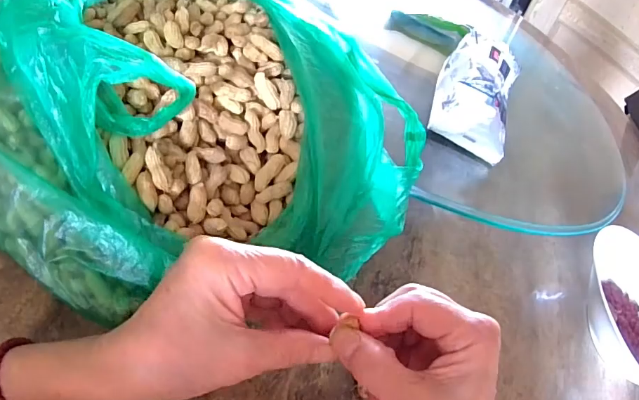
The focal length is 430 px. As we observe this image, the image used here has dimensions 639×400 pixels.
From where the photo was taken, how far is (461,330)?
194 millimetres

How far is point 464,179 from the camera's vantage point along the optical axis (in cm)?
47.4

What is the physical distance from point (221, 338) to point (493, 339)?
132 millimetres

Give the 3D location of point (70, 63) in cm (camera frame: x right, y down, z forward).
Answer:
(-13.8, -8.3, 20.9)

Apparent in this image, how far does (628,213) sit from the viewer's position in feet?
1.98

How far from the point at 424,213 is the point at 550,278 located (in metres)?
0.17

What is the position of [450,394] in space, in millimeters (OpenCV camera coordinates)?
(66, 90, 187)

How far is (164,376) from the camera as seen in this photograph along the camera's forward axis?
172mm

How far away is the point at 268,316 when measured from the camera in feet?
0.76

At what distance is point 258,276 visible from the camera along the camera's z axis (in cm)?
18.4

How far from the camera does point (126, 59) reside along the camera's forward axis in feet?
0.69

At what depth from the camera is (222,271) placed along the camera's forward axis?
17.8 cm

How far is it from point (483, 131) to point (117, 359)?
0.40 m

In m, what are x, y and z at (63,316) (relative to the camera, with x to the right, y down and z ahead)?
(-0.179, 0.079, 0.256)

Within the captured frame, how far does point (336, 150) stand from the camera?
1.001 feet

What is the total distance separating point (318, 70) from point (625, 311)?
43.0cm
